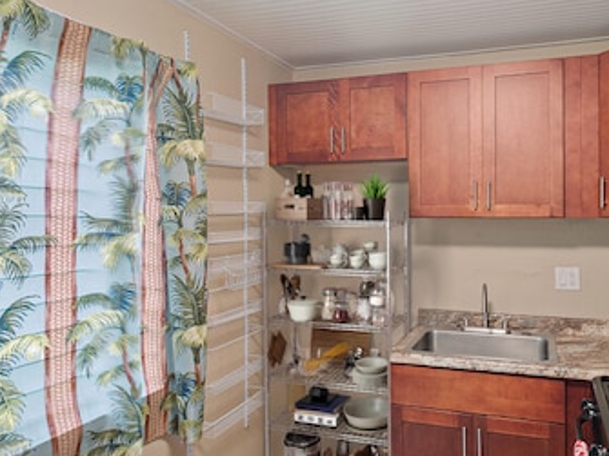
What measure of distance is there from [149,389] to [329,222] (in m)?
1.18

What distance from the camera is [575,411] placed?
1881 millimetres

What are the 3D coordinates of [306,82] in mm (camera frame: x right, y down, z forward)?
(34, -810, 2827)

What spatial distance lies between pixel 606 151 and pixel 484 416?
1.32 metres

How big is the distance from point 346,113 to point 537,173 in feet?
3.49

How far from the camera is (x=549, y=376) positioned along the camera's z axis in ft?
6.30

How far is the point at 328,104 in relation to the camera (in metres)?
2.76

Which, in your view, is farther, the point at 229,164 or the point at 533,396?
the point at 229,164

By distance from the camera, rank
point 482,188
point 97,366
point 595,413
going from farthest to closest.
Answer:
point 482,188
point 97,366
point 595,413

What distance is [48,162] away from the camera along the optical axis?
1712 mm

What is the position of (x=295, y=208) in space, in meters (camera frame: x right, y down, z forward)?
(-0.02, -0.11, 2.76)

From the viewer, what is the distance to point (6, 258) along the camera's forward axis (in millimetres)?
1605

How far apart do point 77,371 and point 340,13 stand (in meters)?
1.76

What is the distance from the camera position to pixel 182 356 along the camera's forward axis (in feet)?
7.06

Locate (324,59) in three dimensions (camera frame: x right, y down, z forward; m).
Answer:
(0.14, -1.00, 2.97)

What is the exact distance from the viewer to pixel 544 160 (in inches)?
87.0

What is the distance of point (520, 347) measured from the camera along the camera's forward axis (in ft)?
8.04

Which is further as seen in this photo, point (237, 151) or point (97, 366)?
point (237, 151)

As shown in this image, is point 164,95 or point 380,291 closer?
point 164,95

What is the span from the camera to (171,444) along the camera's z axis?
2243 millimetres

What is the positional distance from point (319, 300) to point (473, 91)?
4.91 feet

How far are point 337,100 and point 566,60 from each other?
1.19 metres

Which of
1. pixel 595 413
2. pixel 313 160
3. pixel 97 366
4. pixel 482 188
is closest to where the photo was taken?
pixel 595 413
